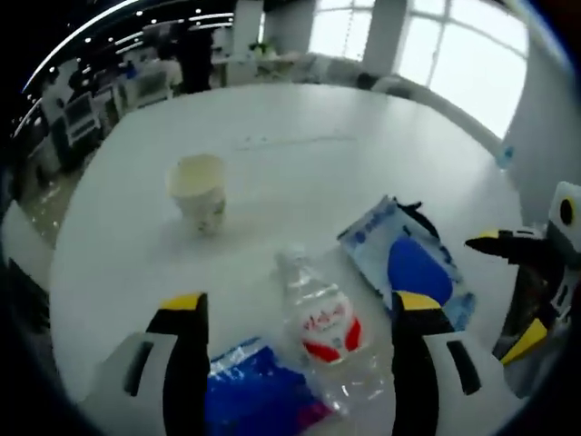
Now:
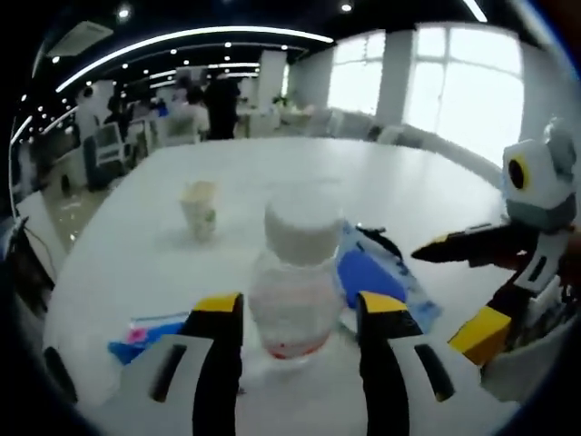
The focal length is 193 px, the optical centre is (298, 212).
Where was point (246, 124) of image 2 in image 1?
[222, 73]
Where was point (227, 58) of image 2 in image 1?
[198, 11]
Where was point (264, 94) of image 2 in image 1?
[240, 42]
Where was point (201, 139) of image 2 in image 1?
[175, 93]
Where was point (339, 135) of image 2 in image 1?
[325, 81]
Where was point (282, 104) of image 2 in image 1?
[260, 51]
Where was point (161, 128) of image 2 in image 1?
[130, 90]
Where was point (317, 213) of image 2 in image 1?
moved
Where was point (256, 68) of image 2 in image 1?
[230, 18]
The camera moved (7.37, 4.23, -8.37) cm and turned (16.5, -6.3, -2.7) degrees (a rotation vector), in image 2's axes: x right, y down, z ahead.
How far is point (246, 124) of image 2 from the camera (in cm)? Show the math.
Same point in image 1: (222, 73)
Lens distortion: too large to triangulate
Depth ≈ 290.3 cm
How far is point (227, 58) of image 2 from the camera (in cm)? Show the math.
Same point in image 1: (198, 11)
Lens distortion: too large to triangulate
Depth ≈ 421.6 cm
